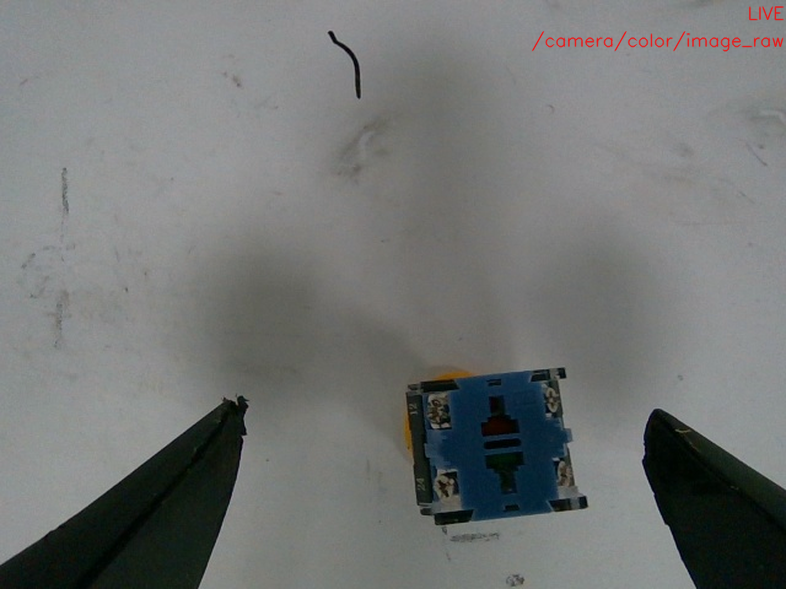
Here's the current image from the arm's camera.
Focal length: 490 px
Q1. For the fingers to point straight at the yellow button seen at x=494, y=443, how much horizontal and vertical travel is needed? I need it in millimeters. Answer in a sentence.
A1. Getting the TCP in line with the yellow button seen at x=494, y=443 takes 12 millimetres right and 8 millimetres down.

